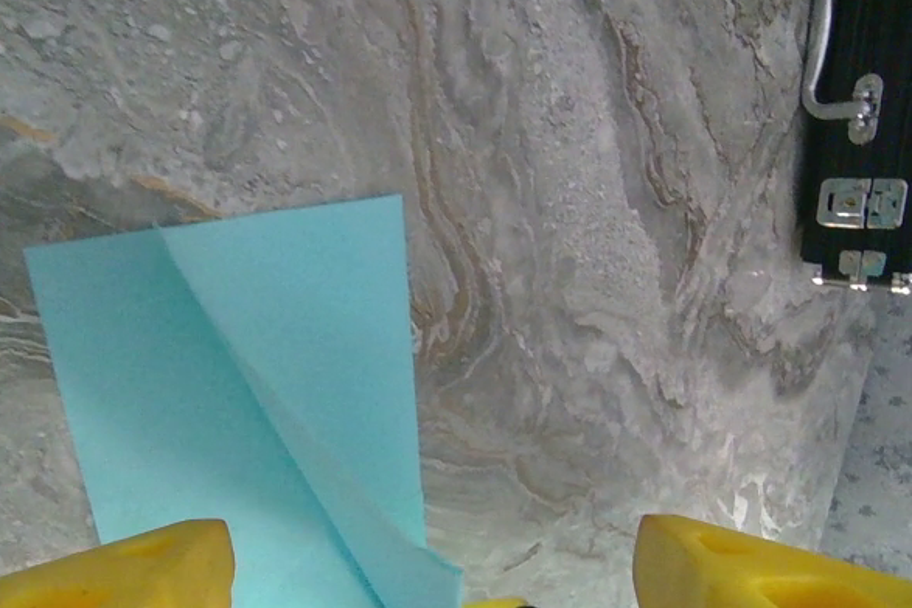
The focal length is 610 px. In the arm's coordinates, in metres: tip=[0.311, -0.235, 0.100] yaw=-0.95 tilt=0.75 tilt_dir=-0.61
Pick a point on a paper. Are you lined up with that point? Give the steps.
Paper: at (233, 353)
Going straight down, the gripper lands at: (209, 407)
Error right in the picture ≈ 0.007 m
Error up in the picture ≈ 0.013 m
Picture right, in the arm's axes = (cos(yaw), sin(yaw)) = (cos(-0.95), sin(-0.95)) = (0.582, -0.813)
Picture up, in the arm's axes = (-sin(yaw), cos(yaw)) = (0.813, 0.582)
Move = error right · picture right + error up · picture up = 0.007 · (0.582, -0.813) + 0.013 · (0.813, 0.582) = (0.015, 0.002) m
Target = tip + move = (0.311, -0.235) + (0.015, 0.002) = (0.326, -0.233) m
Distance to move = √(0.015² + 0.002²) = 0.015 m
Lined up (within 0.02 m)? 0.015 < 0.02, so yes
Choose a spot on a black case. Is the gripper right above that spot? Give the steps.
Black case: at (855, 198)
Going straight down, the gripper lands at: (209, 407)
Error right in the picture ≈ 0.360 m
Error up in the picture ≈ 0.049 m
Picture right, in the arm's axes = (cos(yaw), sin(yaw)) = (cos(-0.95), sin(-0.95)) = (0.582, -0.813)
Picture up, in the arm's axes = (-sin(yaw), cos(yaw)) = (0.813, 0.582)
Move = error right · picture right + error up · picture up = 0.360 · (0.582, -0.813) + 0.049 · (0.813, 0.582) = (0.249, -0.264) m
Target = tip + move = (0.311, -0.235) + (0.249, -0.264) = (0.560, -0.499) m
Distance to move = √(0.249² + (-0.264)²) = 0.363 m
Lined up (within 0.02 m)? 0.363 ≥ 0.02, so no
